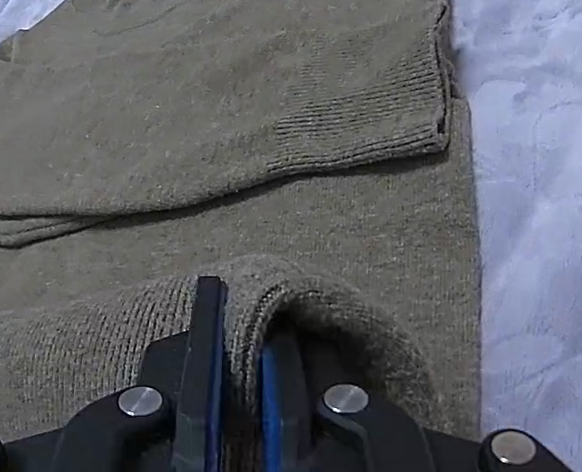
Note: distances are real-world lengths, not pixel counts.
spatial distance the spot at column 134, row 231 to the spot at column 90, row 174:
2.0in
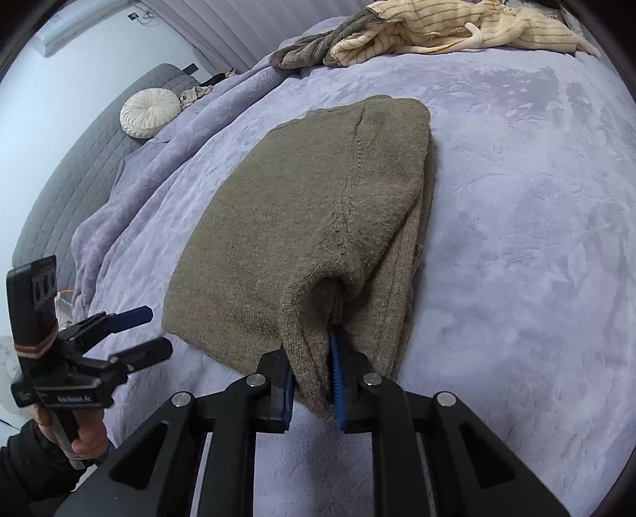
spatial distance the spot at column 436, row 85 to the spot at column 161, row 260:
18.2in
